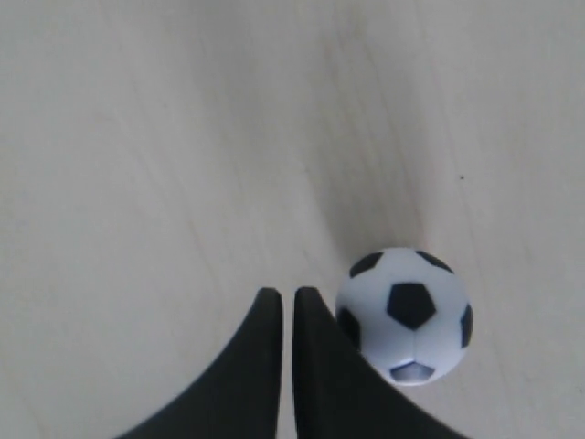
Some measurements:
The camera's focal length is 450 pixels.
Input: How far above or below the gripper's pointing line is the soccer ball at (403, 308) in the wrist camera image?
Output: 1.2 centimetres up
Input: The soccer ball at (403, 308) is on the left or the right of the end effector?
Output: Right
